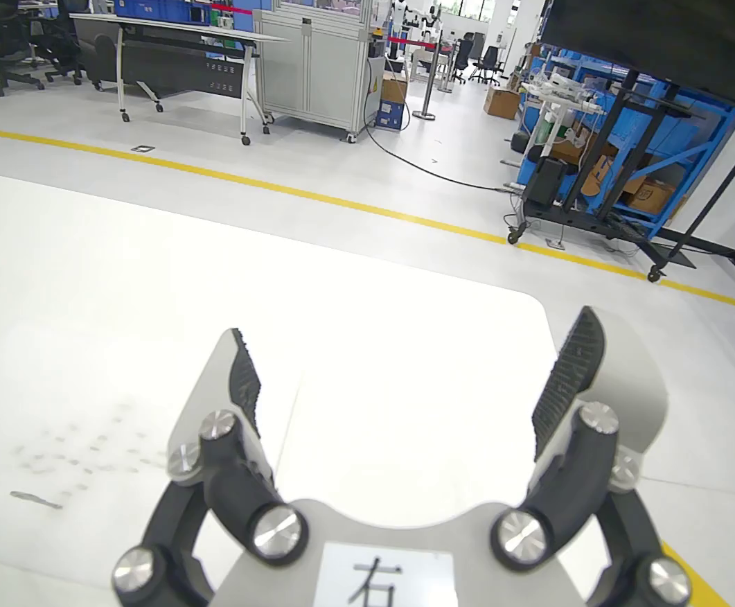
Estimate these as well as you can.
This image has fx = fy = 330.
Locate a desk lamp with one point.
I can't tell, because I don't see any desk lamp.
whats closer to the camera the point at (56,219) or the point at (414,180)
Tell me briefly.
The point at (56,219), by the look of it.
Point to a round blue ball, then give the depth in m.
I don't see a round blue ball.
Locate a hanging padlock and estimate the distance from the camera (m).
I can't tell, because I don't see any hanging padlock.
Where in the image do you see any table, and how far from the camera (in m)?
(113,271), 0.42 m
